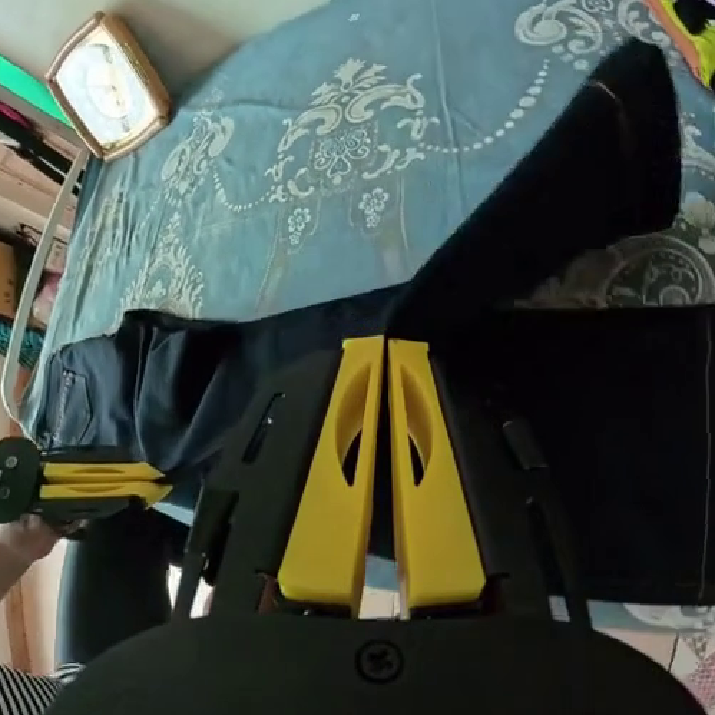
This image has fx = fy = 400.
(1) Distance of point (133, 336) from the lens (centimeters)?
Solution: 71.3
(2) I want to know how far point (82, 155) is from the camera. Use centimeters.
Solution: 121.9
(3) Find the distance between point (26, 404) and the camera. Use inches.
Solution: 42.4
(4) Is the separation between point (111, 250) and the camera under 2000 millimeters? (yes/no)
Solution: Yes.
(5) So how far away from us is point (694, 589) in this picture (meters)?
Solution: 0.224
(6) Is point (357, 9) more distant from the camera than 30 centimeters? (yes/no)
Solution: Yes.
